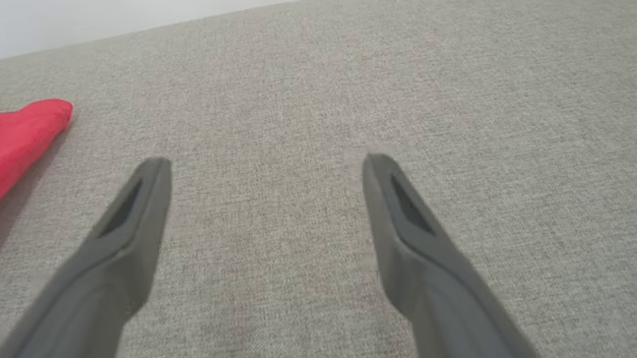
<question>Where along the depth axis is the spot at 421,230, counting from the camera? Give it in inches.</question>
<answer>3.5 in</answer>
<question>How far is the spot at 576,278 from me, looking through this camera? Give it in inches.</question>
<answer>6.6 in</answer>
<question>I want to know how far the spot at 266,352 is from the camera. Give it in inches.</question>
<answer>6.2 in</answer>
